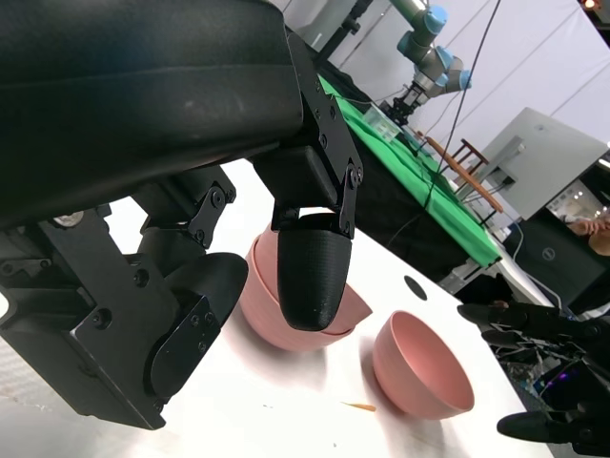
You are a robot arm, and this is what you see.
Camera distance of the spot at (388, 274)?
25.5 in

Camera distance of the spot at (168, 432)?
8.5 in

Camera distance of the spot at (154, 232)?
5.3 in

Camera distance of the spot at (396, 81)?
74.0 in

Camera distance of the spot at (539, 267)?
58.0 in

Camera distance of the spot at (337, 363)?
14.6 in

